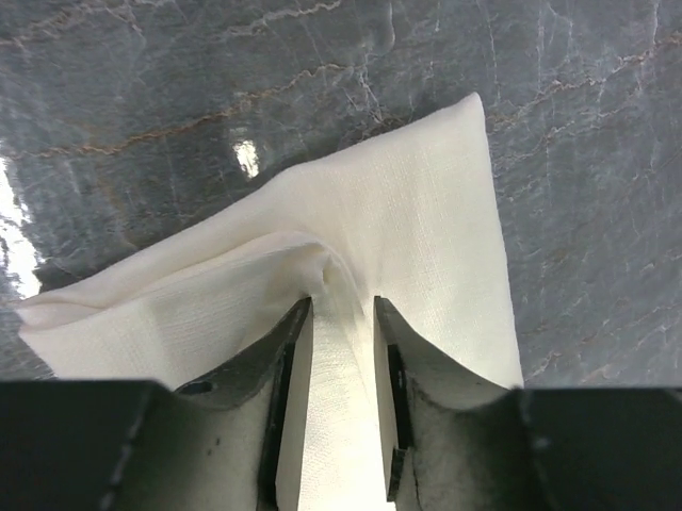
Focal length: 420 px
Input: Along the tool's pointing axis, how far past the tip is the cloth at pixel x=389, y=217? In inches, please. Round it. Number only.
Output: 1
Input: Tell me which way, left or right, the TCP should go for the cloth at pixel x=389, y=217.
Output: right
